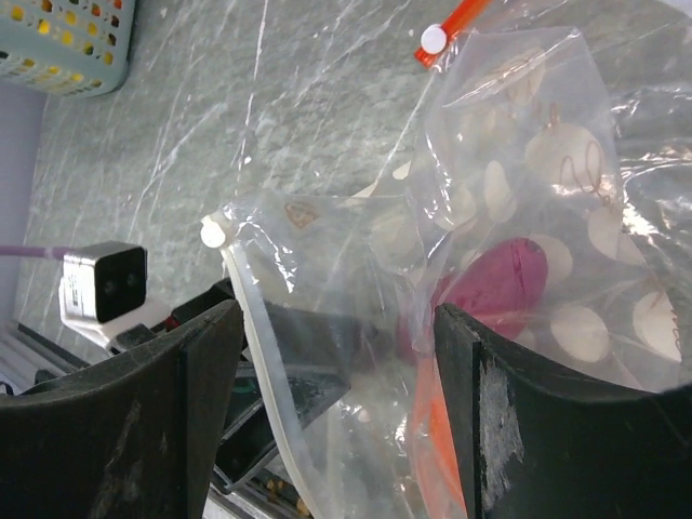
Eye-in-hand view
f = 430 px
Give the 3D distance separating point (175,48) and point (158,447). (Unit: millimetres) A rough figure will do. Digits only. 504
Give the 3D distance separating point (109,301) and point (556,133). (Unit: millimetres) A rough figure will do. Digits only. 271
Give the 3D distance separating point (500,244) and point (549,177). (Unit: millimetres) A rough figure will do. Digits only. 46
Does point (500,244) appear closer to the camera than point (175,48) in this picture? yes
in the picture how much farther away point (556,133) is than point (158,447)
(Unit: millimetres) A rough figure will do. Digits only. 156
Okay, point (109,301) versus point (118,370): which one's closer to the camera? point (118,370)
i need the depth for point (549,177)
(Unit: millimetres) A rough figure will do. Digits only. 238
